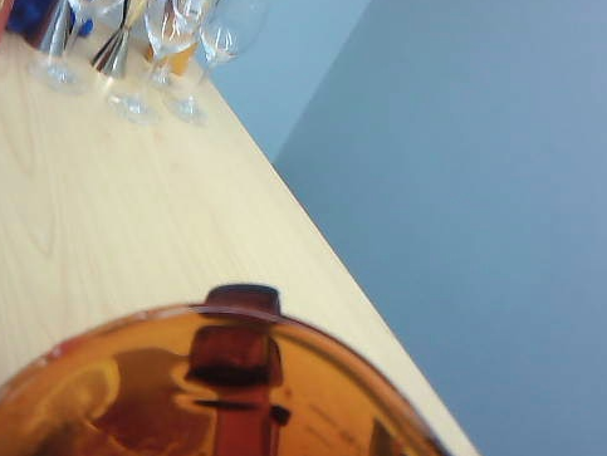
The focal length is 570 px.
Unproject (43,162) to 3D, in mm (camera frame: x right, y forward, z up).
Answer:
(-264, 569, 66)

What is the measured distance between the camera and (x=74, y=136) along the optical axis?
640mm

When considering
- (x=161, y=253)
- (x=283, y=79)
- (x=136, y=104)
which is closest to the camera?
(x=161, y=253)

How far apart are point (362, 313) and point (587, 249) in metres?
1.151

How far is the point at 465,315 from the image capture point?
6.030ft

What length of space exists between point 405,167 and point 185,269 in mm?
1631

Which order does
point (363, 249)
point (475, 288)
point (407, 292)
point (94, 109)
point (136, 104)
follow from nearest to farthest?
point (94, 109) < point (136, 104) < point (475, 288) < point (407, 292) < point (363, 249)

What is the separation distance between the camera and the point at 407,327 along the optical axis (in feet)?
6.558

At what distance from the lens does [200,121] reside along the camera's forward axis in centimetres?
85.8

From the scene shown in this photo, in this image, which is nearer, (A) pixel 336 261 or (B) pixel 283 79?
(A) pixel 336 261

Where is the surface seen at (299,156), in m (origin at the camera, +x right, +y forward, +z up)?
(-0.017, 2.565, 0.323)

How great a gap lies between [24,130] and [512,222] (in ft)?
4.878

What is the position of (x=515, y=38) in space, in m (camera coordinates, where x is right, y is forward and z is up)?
(0.668, 1.827, 0.599)

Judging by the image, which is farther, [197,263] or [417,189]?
[417,189]

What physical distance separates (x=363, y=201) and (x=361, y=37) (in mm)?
695

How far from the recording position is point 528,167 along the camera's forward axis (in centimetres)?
174.1

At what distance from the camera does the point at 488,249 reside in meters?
1.804

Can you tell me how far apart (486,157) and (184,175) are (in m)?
1.366

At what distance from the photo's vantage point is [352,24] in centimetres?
236.4

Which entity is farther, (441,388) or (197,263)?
(441,388)

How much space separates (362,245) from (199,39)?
1484mm

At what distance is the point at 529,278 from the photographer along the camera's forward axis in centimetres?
169.7

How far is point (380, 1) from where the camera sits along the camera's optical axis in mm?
2291
